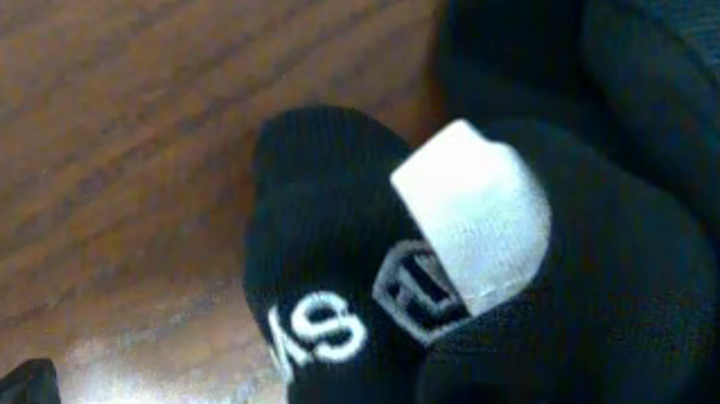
From the viewpoint of this photo, the white label seen at (x=475, y=211) is 4 inches away.
From where the picture was taken, the point at (x=125, y=34) is about 4 inches away.
Along the optical axis, the point at (x=326, y=48) is offset behind the point at (x=691, y=398) by 1 inch.
The point at (x=554, y=283) lies at roughly 3 inches from the camera.
Looking through the camera, the point at (x=310, y=283) is about 4 inches away.
The camera sees the point at (x=633, y=222) at a depth of 3 inches.
